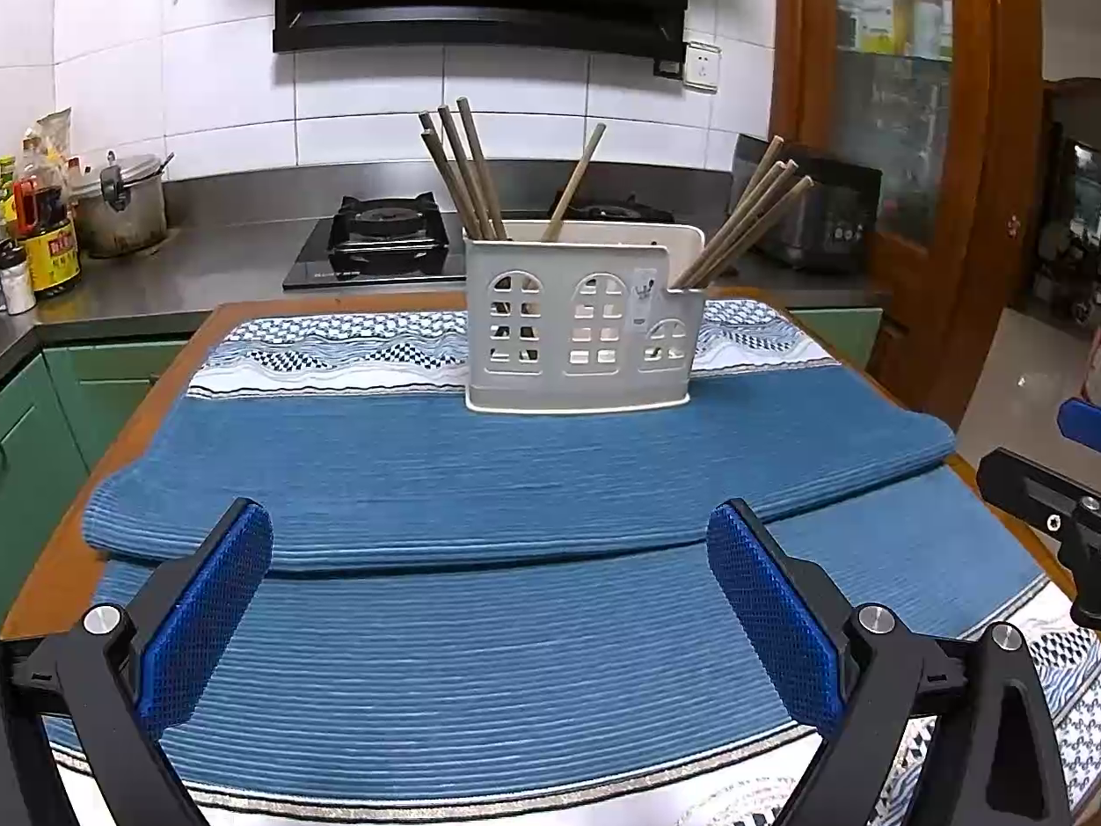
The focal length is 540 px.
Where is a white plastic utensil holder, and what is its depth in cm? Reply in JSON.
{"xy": [579, 324], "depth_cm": 40.0}
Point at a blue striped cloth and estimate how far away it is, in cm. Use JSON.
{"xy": [389, 478], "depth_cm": 35.9}
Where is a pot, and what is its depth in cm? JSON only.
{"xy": [120, 208], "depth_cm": 84.1}
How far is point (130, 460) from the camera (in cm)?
35.7
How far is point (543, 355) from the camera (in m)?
0.41
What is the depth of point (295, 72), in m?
1.01
